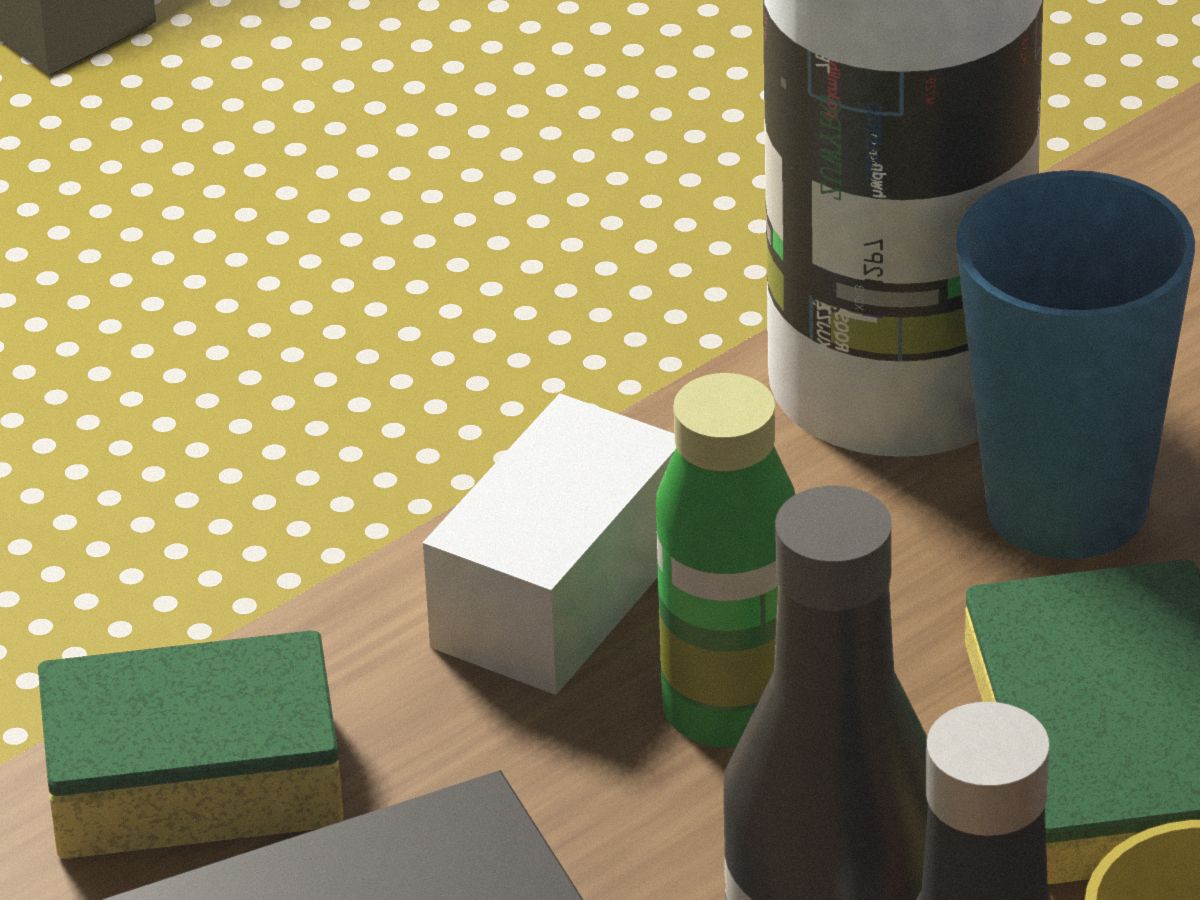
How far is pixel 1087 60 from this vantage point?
121.05 inches

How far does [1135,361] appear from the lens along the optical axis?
1701mm

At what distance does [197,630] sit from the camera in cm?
273.0

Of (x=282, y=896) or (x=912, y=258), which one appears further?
(x=912, y=258)

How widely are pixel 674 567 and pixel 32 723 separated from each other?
107.1 centimetres

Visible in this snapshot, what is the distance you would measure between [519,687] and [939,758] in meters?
0.383

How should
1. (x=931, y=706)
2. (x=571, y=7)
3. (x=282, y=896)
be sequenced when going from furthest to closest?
1. (x=571, y=7)
2. (x=931, y=706)
3. (x=282, y=896)

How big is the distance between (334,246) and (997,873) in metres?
1.633

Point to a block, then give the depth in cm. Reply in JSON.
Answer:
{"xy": [549, 545], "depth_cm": 170.4}

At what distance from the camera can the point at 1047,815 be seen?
1.634 metres

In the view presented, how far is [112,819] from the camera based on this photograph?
1.657 meters

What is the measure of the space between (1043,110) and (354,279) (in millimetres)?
400

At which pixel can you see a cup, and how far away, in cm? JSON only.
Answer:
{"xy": [1072, 352], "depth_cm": 169.2}

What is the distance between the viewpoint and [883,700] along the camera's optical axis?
1448mm

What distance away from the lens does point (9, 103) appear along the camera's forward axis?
3.074 metres

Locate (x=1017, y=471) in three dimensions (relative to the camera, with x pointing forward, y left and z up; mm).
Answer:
(1738, -132, -7)

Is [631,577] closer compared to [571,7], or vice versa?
[631,577]

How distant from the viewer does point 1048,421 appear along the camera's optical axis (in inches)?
67.54

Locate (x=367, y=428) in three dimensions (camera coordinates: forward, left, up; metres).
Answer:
(2.847, 0.120, 0.011)
